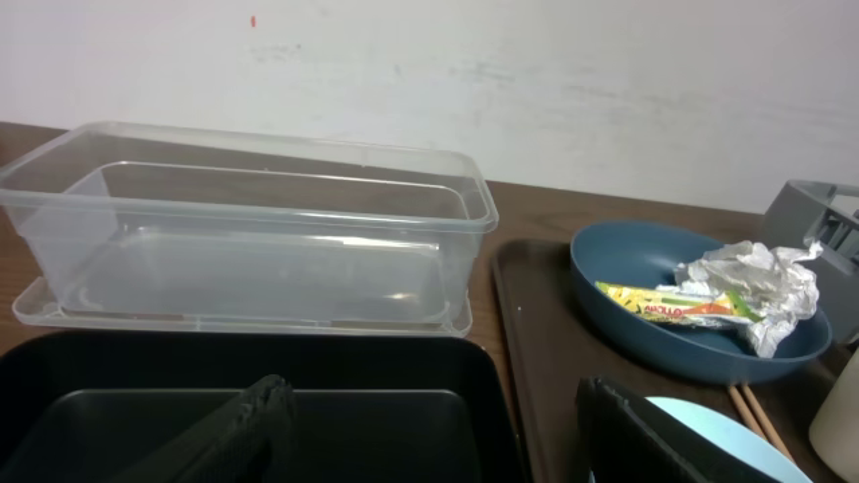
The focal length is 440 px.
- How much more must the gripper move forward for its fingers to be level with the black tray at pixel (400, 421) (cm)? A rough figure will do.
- 12cm.
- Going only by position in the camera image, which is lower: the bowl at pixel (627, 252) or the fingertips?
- The fingertips.
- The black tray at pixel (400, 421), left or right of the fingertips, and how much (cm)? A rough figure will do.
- 2cm to the left.
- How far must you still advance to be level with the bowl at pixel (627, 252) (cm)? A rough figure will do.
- 33cm.
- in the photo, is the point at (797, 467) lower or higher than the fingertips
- Lower.
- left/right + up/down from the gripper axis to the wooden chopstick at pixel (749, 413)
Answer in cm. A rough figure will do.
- 23cm to the right, then 17cm down.
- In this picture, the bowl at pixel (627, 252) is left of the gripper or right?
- Right.
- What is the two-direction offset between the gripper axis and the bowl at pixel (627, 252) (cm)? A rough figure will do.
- 20cm to the right, then 14cm down.
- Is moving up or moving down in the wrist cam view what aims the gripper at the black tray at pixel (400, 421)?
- Down.
